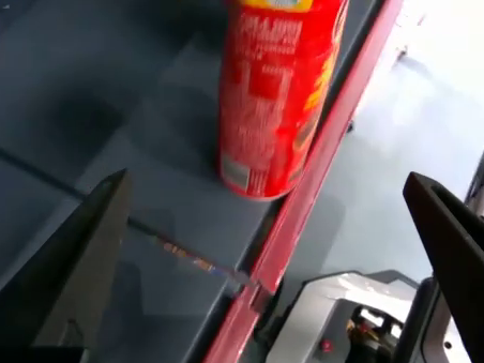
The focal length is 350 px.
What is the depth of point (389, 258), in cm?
125.9
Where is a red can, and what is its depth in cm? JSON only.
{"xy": [284, 32], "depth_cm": 13.9}
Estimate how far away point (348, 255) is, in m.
1.239
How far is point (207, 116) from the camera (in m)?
0.293
